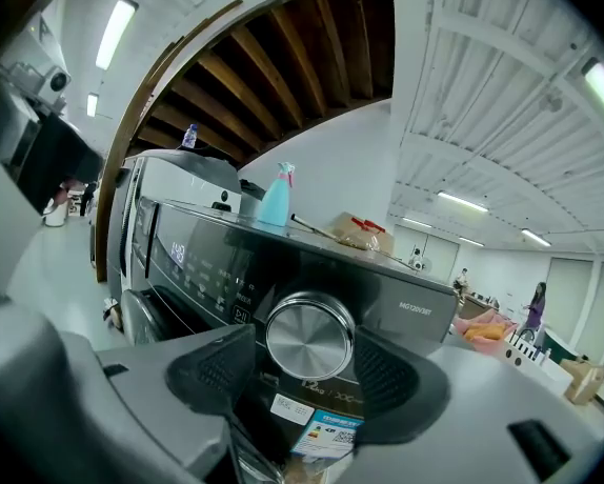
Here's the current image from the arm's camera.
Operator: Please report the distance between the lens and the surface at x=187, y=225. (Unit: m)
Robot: 0.163
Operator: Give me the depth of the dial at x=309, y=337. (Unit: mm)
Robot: 94
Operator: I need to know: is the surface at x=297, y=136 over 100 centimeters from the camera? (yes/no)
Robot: yes
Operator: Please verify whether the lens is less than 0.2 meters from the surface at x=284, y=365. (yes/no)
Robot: yes
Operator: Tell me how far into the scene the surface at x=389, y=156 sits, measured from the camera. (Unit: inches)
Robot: 65.5
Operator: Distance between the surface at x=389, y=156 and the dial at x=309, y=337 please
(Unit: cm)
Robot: 220.0
